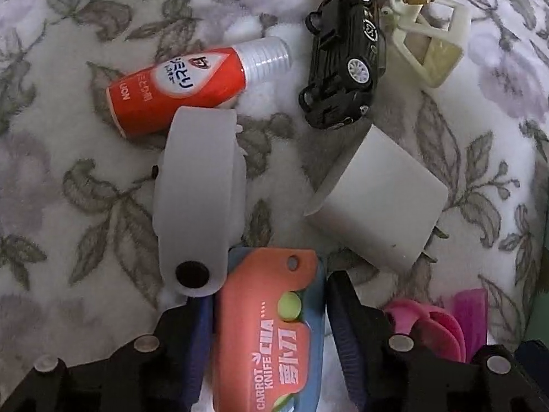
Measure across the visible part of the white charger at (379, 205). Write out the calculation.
Actual size ~ 4.1 cm
Opposite edges: (350, 250), (412, 156)
Size in the image = sqrt((412 - 350)**2 + (250 - 156)**2) = 113 px
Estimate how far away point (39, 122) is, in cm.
12.3
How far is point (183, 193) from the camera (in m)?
0.084
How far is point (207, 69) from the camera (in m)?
0.118
